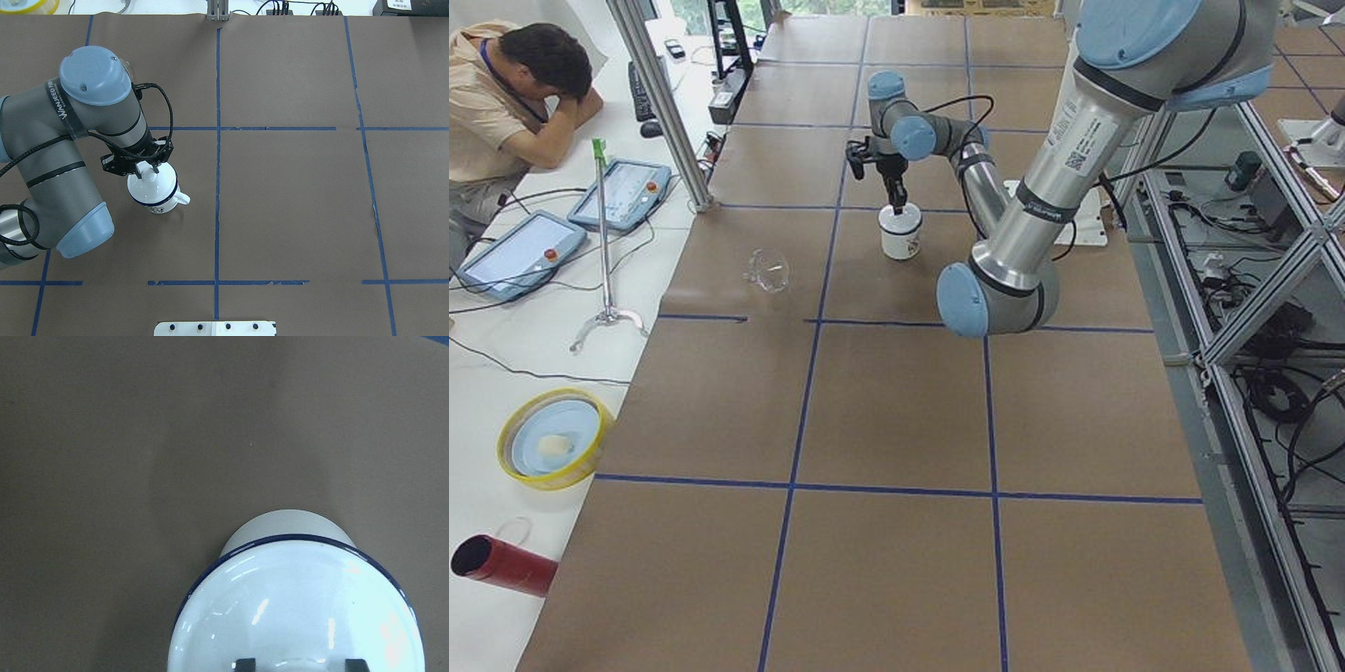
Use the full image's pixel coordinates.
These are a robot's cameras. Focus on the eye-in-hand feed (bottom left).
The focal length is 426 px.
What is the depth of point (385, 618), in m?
0.175
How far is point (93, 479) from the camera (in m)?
0.279
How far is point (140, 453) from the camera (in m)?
0.278
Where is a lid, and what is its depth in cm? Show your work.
Location: (299, 617)
Edge pixels: (184, 605), (409, 605)
Apparent span = 409 - 184 = 225 px
True span ≈ 9.6 cm
Distance from the camera = focal length · true span / apparent span = 426 · 9.6 / 225 = 18.2 cm
